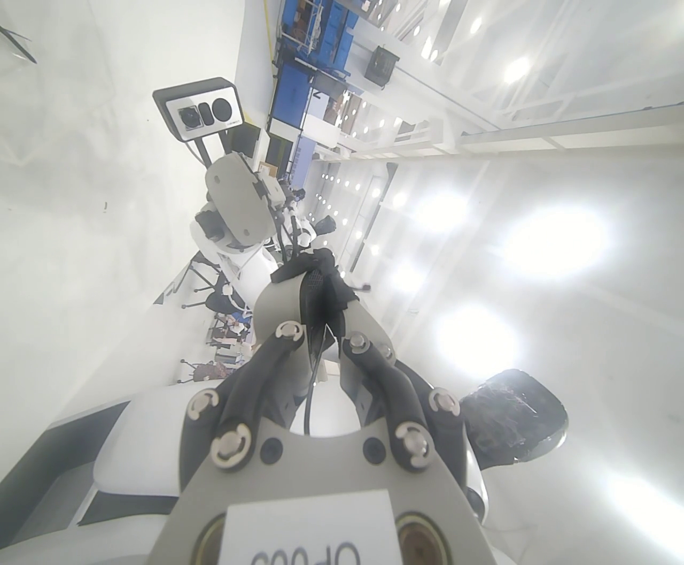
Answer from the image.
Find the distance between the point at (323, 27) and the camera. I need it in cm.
418.1 centimeters.
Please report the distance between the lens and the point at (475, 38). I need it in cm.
403.7 centimeters.
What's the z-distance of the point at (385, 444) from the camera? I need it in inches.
2.4 inches.
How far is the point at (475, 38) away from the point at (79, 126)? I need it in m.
6.138 meters.
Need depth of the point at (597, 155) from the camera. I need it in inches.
108.1 inches.
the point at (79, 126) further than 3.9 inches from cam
Yes.
